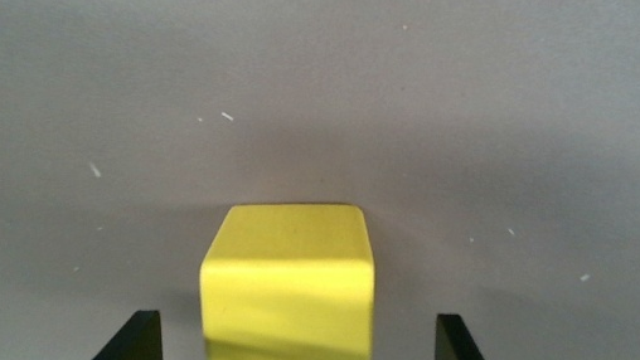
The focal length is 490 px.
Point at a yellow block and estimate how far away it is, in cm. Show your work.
Location: (286, 277)
Endpoints: (202, 307), (372, 305)
Apparent size = √((372 - 202)² + (307 - 305)²) = 170 px
Real size ≈ 4.8 cm
Depth = focal length · real size / apparent size = 490 · 4.8 / 170 = 13.8 cm
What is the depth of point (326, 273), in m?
0.138
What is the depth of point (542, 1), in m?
0.167
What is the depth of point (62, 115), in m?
0.175
